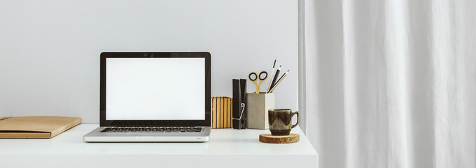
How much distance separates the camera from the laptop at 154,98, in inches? 65.0 in
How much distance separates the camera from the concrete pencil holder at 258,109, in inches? 66.5 in
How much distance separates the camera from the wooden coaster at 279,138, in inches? 57.7 in
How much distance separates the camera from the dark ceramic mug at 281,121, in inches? 59.4 in
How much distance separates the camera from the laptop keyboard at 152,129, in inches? 62.2 in
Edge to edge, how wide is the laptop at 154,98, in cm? 32.4 cm
